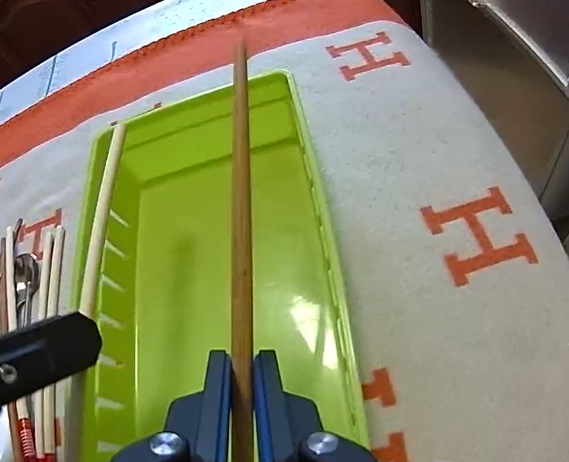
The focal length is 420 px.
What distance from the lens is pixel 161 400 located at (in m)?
0.176

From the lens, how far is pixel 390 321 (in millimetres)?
174

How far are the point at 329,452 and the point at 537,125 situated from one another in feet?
2.437

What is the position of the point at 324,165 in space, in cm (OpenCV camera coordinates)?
(2.2, -3.6, 22.3)

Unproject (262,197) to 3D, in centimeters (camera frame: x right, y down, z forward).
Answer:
(-1.1, -1.8, 21.9)

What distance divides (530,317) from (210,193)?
178mm

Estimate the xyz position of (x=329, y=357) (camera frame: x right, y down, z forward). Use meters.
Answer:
(0.020, 0.054, 0.170)

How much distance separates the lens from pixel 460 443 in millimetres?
140

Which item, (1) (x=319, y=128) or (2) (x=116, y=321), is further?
(1) (x=319, y=128)

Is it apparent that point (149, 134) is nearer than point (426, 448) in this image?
No

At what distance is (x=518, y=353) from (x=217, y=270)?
0.489ft

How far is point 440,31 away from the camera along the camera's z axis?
862 mm

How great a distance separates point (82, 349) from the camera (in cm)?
11.3

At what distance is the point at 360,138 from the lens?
8.90 inches

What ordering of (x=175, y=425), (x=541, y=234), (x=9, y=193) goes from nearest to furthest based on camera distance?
(x=175, y=425) → (x=541, y=234) → (x=9, y=193)

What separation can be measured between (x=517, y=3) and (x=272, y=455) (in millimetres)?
709

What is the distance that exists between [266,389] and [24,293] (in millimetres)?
213

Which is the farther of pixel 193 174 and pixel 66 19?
pixel 66 19

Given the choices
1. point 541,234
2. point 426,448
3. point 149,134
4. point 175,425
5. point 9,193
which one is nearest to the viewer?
point 175,425

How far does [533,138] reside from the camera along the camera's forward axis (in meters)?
0.650

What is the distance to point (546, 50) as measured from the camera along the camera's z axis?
487 mm

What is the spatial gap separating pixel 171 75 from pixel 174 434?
290 millimetres

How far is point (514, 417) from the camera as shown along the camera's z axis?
5.47 inches
